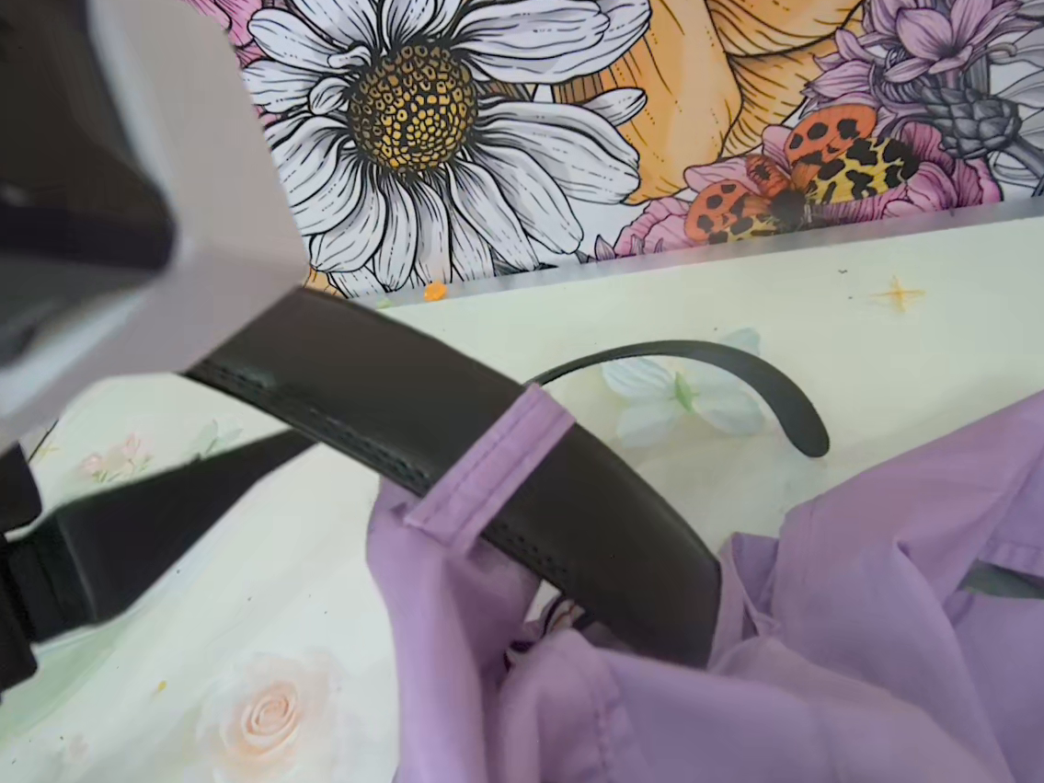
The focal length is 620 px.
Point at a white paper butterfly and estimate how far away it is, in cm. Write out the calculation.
Location: (669, 391)
Endpoints: (625, 404), (750, 389)
Apparent size = √((750 - 625)² + (404 - 389)²) = 126 px
Physical size ≈ 7.9 cm
Distance = focal length · physical size / apparent size = 620 · 7.9 / 126 = 38.9 cm
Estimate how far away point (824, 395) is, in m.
0.373
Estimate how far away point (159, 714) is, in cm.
38.4
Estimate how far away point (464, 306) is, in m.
0.511
